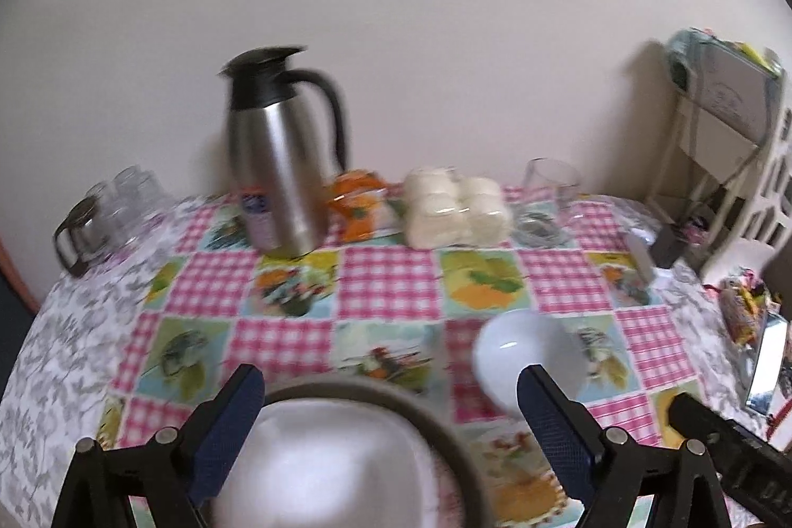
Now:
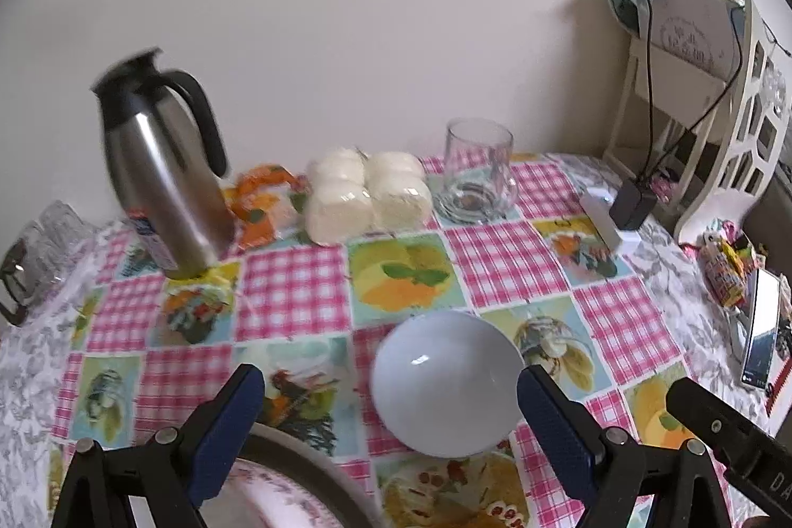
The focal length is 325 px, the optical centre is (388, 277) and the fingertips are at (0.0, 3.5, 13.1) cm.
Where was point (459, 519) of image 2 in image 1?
[521, 481]
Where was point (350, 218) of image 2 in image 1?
[445, 228]
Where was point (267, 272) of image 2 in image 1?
[366, 264]
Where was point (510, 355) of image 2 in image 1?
[573, 353]
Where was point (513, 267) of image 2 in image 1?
[570, 286]
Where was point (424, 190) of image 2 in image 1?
[506, 214]
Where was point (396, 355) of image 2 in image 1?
[491, 341]
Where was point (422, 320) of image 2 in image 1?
[511, 315]
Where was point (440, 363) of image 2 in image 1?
[526, 351]
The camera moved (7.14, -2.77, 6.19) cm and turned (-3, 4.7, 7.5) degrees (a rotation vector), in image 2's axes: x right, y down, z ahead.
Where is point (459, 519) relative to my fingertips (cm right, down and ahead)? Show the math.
In image 1: (521, 481)
Lens distortion: too large to triangulate
Depth ~ 19.4 cm
Right of the camera ~ 5.5 cm
Down from the camera ~ 18.6 cm
Offset = (right, down, depth) - fingertips = (5.5, 18.6, 19.4) - (0.0, 3.5, 13.1) = (5.5, 15.1, 6.3) cm
Between the fingers? no
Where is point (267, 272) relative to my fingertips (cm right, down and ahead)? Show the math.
In image 1: (366, 264)
Lens distortion: too large to triangulate
Depth ~ 35.6 cm
Right of the camera ~ -14.0 cm
Down from the camera ~ -0.6 cm
Offset = (right, down, depth) - fingertips = (-14.0, -0.6, 35.6) - (0.0, 3.5, 13.1) = (-14.0, -4.1, 22.5) cm
Between the fingers? no
